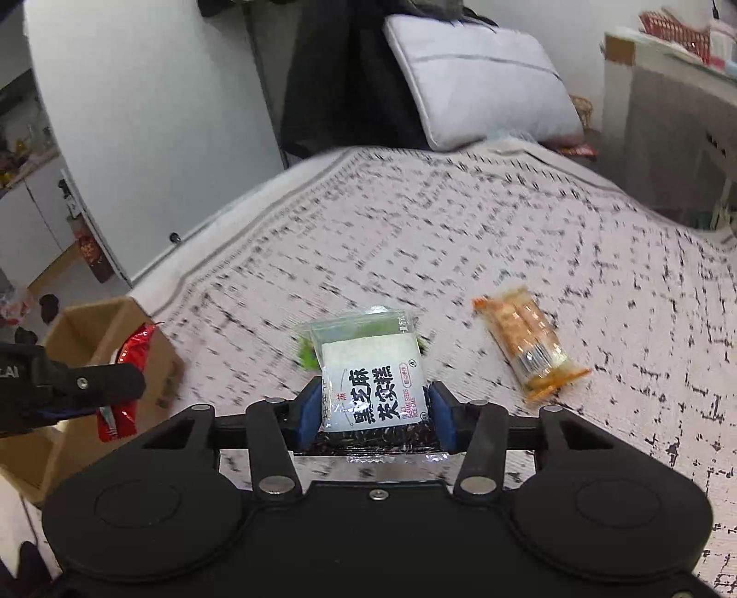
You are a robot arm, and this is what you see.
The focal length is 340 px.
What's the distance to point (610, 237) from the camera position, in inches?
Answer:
about 11.8 inches
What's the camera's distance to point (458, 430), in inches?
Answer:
about 3.5 inches
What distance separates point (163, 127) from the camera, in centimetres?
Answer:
about 101.2 centimetres
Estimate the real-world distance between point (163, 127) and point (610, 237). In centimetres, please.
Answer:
about 143.2 centimetres
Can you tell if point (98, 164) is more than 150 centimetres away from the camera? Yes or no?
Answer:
no
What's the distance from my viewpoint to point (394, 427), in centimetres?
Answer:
about 12.0 centimetres
